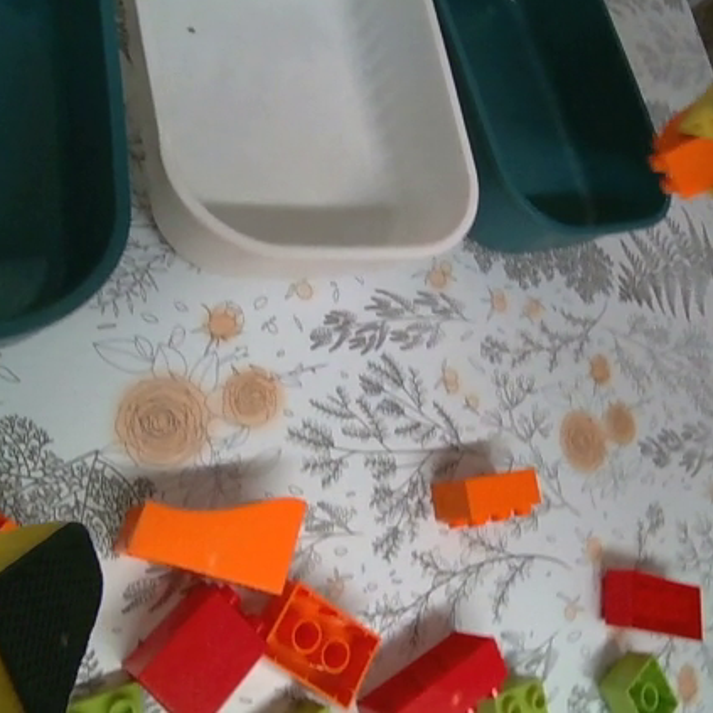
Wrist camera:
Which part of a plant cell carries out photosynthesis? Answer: The chloroplast
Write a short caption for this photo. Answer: Colorful toy bricks lie scattered on a floral-patterned surface beside several open bins.
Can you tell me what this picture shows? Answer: It shows red, orange and green toy bricks on a white surface with a plant and flower pattern, with a white bin between two dark teal ones.
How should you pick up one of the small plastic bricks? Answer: Grip it gently by opposite sides
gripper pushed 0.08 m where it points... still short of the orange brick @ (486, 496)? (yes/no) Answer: yes
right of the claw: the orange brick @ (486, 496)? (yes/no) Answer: yes
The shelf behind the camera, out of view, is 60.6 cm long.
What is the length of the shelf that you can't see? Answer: 60.6 cm
